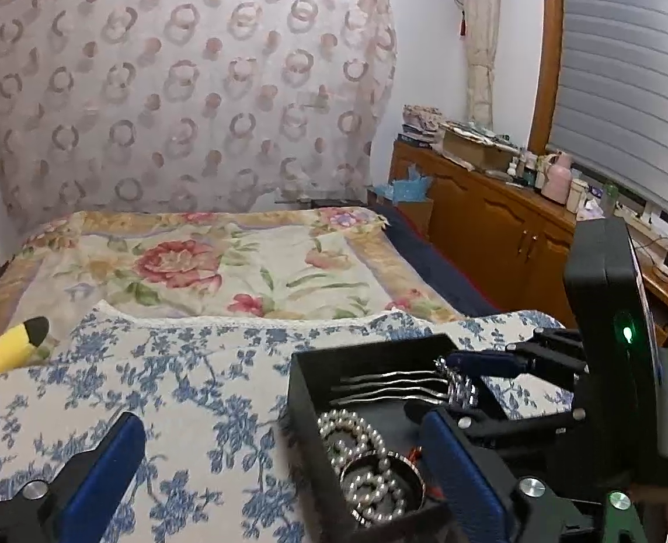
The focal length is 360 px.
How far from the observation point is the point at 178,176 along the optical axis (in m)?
1.79

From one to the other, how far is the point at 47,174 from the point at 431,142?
2.15 meters

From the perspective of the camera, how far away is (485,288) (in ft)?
5.42

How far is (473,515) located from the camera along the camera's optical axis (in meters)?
0.07

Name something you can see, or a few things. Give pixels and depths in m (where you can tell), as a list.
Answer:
- floral bedspread (226, 268): 0.976 m
- purple jewelled hair comb (402, 387): 0.276 m
- pearl necklace (358, 455)
- black open jewelry box (305, 385)

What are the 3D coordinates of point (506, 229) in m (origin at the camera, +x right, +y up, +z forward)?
(0.789, 0.208, 1.502)

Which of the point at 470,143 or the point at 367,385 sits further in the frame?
the point at 470,143

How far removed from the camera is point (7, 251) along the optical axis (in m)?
1.46

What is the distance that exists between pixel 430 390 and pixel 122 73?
193.9 centimetres

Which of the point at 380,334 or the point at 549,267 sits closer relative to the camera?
the point at 380,334

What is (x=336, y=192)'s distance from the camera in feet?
7.23

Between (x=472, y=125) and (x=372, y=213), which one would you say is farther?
(x=472, y=125)

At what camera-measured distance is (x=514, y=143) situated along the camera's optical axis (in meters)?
1.83

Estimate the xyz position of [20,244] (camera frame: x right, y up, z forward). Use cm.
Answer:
(-179.5, 22.4, 150.1)

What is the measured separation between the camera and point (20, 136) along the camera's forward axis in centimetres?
125.5

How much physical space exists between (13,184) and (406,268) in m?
2.03

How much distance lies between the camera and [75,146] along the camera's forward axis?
1.44m

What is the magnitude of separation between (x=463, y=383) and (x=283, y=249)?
0.94 meters
